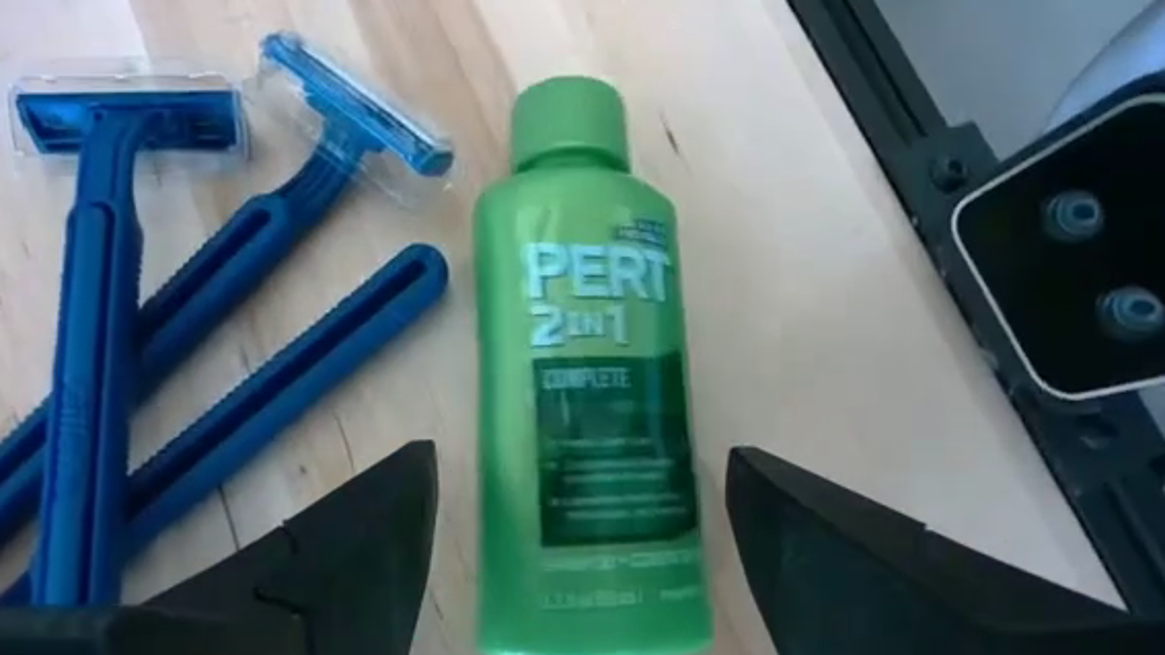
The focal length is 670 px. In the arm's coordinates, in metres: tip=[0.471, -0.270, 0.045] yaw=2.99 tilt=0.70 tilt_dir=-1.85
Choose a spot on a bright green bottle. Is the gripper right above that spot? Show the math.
Bright green bottle: pixel (594, 370)
Spot straight below the gripper: (584, 471)
Error right in the picture ≈ 0.000 m
Error up in the picture ≈ 0.013 m
Picture right, in the arm's axes = (cos(yaw), sin(yaw)) = (cos(2.99), sin(2.99)) = (-0.989, 0.151)
Picture up, in the arm's axes = (-sin(yaw), cos(yaw)) = (-0.151, -0.989)
Move = error right × picture right + error up × picture up = 0.000 × (-0.989, 0.151) + 0.013 × (-0.151, -0.989) = (-0.002, -0.013) m
Target = tip + move = (0.471, -0.270) + (-0.002, -0.013) = (0.469, -0.283) m
Length of the move = √((-0.002)² + (-0.013)²) = 0.013 m
Lined up (within 0.02 m)? 0.013 < 0.02, so yes
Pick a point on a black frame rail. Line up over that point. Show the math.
Black frame rail: pixel (929, 165)
Spot straight below the gripper: (584, 471)
Error right in the picture ≈ 0.079 m
Error up in the picture ≈ 0.068 m
Picture right, in the arm's axes = (cos(yaw), sin(yaw)) = (cos(2.99), sin(2.99)) = (-0.989, 0.151)
Picture up, in the arm's axes = (-sin(yaw), cos(yaw)) = (-0.151, -0.989)
Move = error right × picture right + error up × picture up = 0.079 × (-0.989, 0.151) + 0.068 × (-0.151, -0.989) = (-0.088, -0.055) m
Target = tip + move = (0.471, -0.270) + (-0.088, -0.055) = (0.383, -0.325) m
Length of the move = √((-0.088)² + (-0.055)²) = 0.104 m
Lined up to begin with (within 0.02 m)? 0.104 ≥ 0.02, so no
